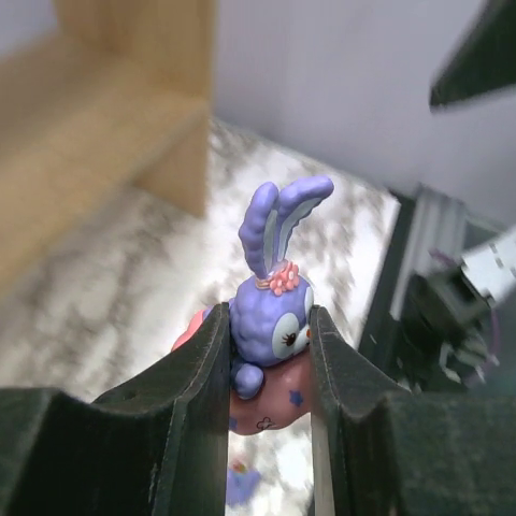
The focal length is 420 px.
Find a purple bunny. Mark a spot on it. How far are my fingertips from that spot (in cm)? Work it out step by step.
Where the fingertips would meet: at (273, 316), depth ~ 14.9 cm
Purple bunny: at (271, 305), depth ~ 13.1 cm
Forward = object depth - fingertip depth = 13.1 - 14.9 = -1.8 cm
Right of the fingertips ~ 0.0 cm
Down from the fingertips ~ -0.6 cm
Total distance = sqrt(forward**2 + right**2 + down**2) = sqrt((-1.8)**2 + 0.0**2 + (-0.6)**2) = 1.9 cm
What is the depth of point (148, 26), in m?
0.42
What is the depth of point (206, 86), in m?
0.45
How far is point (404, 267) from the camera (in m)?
0.67
